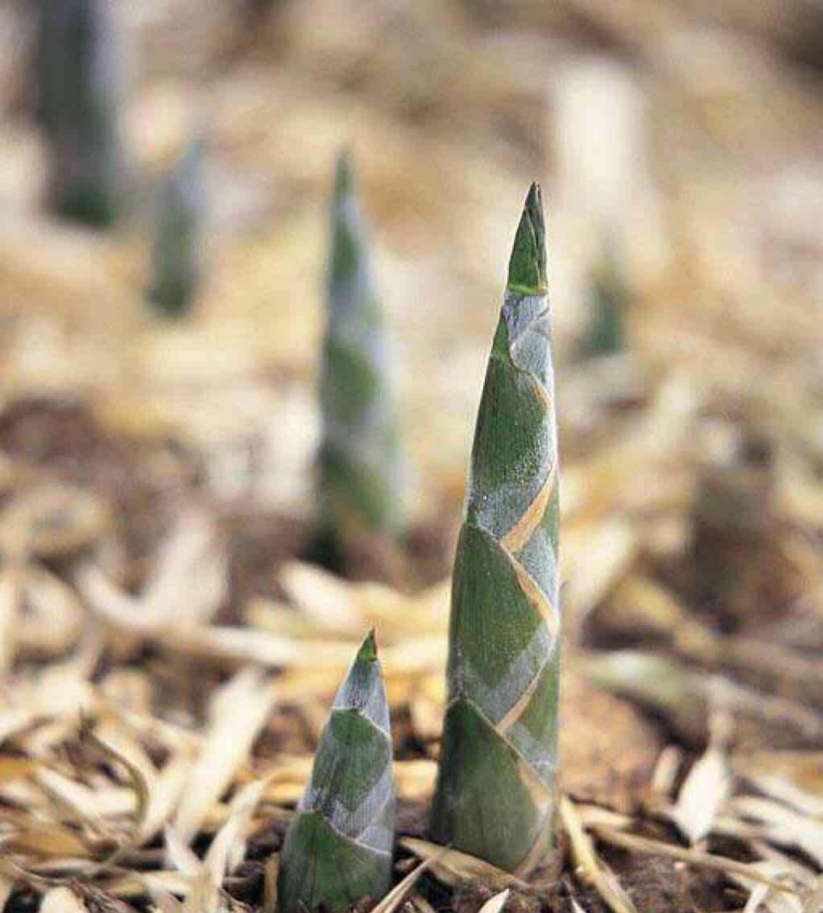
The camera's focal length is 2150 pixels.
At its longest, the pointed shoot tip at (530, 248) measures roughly 36 mm.
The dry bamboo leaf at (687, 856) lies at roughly 758 mm from the camera.
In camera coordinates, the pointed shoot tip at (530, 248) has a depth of 676 mm.
